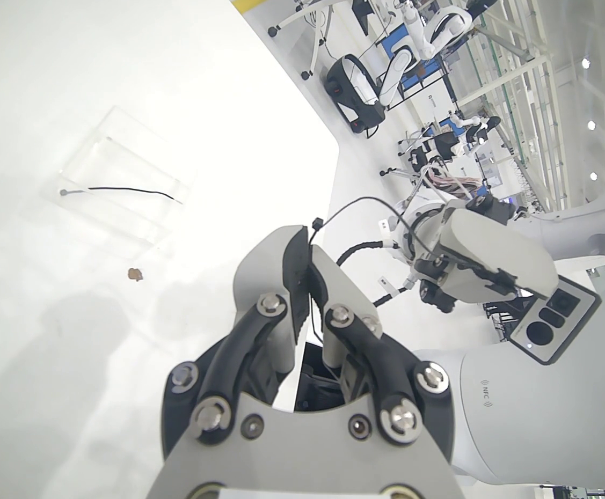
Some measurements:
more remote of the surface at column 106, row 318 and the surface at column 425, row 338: The surface at column 425, row 338
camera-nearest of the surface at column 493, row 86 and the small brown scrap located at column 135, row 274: The small brown scrap located at column 135, row 274
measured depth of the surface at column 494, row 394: 367 millimeters
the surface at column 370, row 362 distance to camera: 72 millimeters
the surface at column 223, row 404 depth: 62 millimeters
